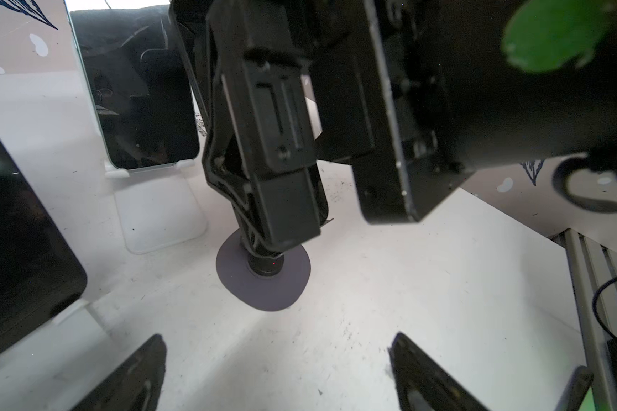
Prompt: Along the gripper's pointing direction, how far is the fingertip plane from the white stand at (162, 218)?
Response: 13.5 cm.

Prompt: Where does the white stand at (162, 218) sit laterally compared with the fingertips?
Response: 10.3 cm to the left.

